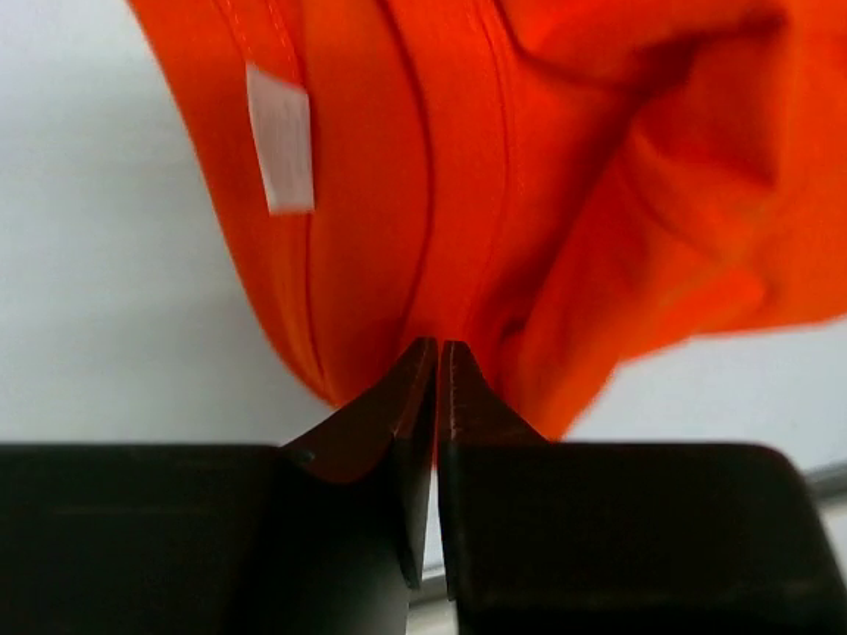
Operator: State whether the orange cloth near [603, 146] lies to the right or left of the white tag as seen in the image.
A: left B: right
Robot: B
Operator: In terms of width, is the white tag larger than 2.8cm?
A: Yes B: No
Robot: B
